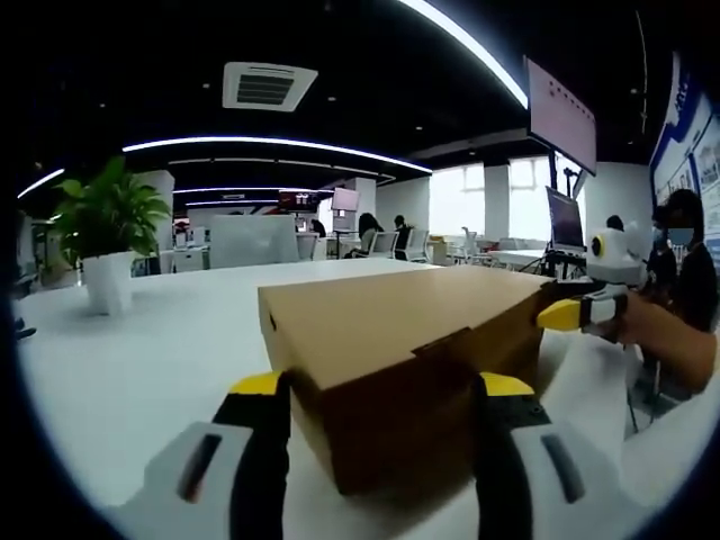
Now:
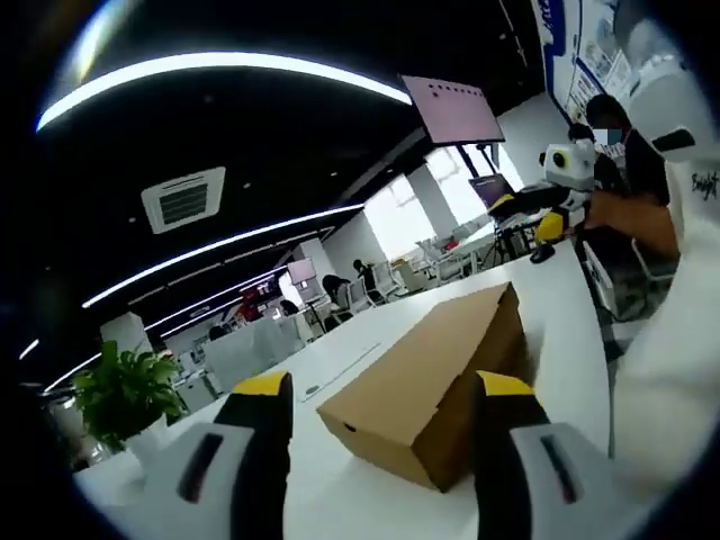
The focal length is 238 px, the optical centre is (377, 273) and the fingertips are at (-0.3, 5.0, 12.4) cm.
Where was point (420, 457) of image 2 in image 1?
[323, 424]
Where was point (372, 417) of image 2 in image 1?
[309, 327]
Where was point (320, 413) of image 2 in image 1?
[259, 294]
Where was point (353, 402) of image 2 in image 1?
[304, 300]
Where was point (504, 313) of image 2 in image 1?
[522, 315]
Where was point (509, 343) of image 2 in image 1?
[521, 347]
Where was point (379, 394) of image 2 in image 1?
[335, 306]
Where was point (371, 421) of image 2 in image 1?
[304, 330]
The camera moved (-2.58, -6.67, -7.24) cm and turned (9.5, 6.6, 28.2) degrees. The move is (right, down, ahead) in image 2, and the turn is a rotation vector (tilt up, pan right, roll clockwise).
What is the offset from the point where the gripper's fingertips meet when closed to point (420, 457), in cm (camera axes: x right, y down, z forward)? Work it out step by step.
In image 1: (323, 424)
Lens distortion: too large to triangulate
Depth by eye ≈ 13.5 cm
Right of the camera ≈ 3.2 cm
Down from the camera ≈ 13.7 cm
Offset = (right, down, depth) − fingertips = (3.2, 13.7, 13.5) − (-0.3, 5.0, 12.4) = (3.5, 8.7, 1.1) cm
Between the fingers? no
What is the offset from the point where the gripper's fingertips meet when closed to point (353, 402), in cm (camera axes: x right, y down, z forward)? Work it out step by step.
In image 1: (304, 300)
Lens distortion: noticeable, but triangulation still works here
Corrected for the turn = (304, 300) rotated by (-9.5, -6.6, -28.2) degrees = (303, 383)
Disparity in x = 303 − 353 = -50 px
Pixels from centre = 303 − 377 = -74 px
Depth = (focal length × move right − pixels from centre × move ahead) ÷ disparity = (238 × (-2.58) − (-74) × (-7.24)) ÷ (-50) = (-614.04 − 535.76) ÷ (-50) = -1149.8 ÷ (-50) = 23.0 cm
Right of the camera ≈ -2.6 cm
Down from the camera ≈ 14.0 cm
Offset = (right, down, depth) − fingertips = (-2.6, 14.0, 23.0) − (-0.3, 5.0, 12.4) = (-2.3, 9.0, 10.6) cm
Between the fingers? no
